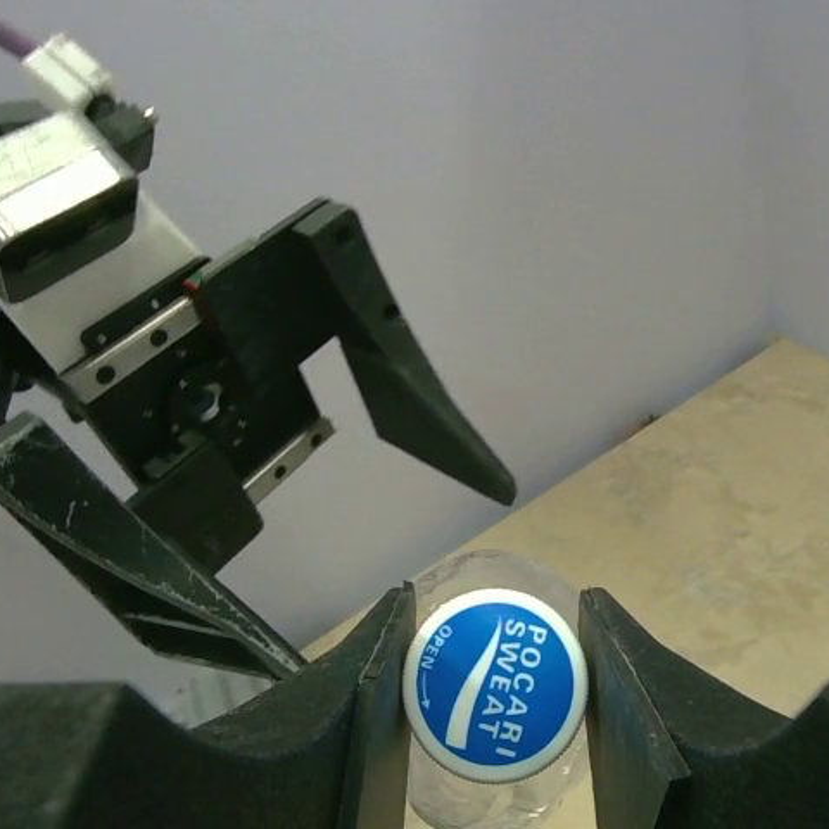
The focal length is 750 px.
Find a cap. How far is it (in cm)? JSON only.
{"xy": [496, 660], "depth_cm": 11.2}
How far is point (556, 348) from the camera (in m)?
0.825
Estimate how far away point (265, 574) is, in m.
0.772
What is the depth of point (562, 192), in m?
0.748
